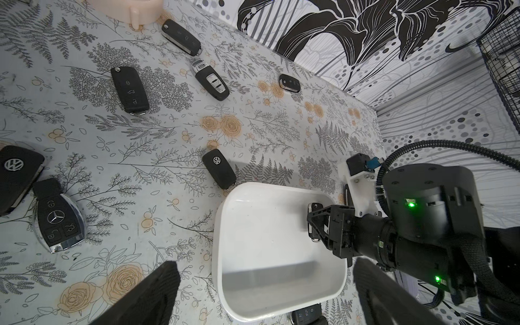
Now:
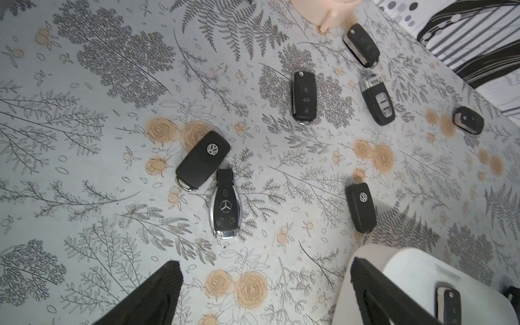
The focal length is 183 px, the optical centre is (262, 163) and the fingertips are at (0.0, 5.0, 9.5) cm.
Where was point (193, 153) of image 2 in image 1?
out of view
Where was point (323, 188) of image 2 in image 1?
[180, 166]
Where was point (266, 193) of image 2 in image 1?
[115, 189]
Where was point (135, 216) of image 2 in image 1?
out of view
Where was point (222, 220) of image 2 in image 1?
[56, 231]
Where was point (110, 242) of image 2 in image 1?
out of view
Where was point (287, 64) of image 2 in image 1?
[103, 63]
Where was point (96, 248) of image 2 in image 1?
out of view
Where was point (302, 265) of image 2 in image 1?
[178, 237]
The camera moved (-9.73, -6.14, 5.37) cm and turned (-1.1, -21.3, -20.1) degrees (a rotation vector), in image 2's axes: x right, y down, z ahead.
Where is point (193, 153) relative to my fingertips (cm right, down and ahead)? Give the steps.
Same point in image 1: out of view, so can't triangulate
Depth ≈ 20.3 cm
Right of the camera = (x - centre x) × depth / focal length = (193 - 262) × 20.3 / 183 = -7.7 cm
Down from the camera = (y - centre y) × depth / focal length = (153 - 163) × 20.3 / 183 = -1.1 cm
From the fingertips = (right, down, depth) - fingertips = (-7.7, -1.1, 20.3) - (0.0, 5.0, 9.5) = (-7.7, -6.1, 10.8) cm
Between the fingers? no
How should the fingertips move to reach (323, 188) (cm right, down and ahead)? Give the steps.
Same point in image 1: (180, 166)
Lens distortion: small
With the camera's turn undone = (180, 166) rotated by (1.1, 21.3, 20.1) degrees = (256, 148)
Parallax in x = 256 - 323 = -67 px
Pixels from centre = 256 - 262 = -6 px
Depth = (focal length × move right - pixels from centre × move ahead) / parallax = (183 × (-9.73) - (-6) × 5.37) / (-67) = (-1780.59 - (-32.22)) / (-67) = -1748.37 / (-67) = 26.1 cm
Right of the camera ≈ 8.6 cm
Down from the camera ≈ 3.4 cm
From the fingertips = (right, down, depth) - fingertips = (8.6, 3.4, 26.1) - (0.0, 5.0, 9.5) = (8.6, -1.6, 16.6) cm
Between the fingers? no
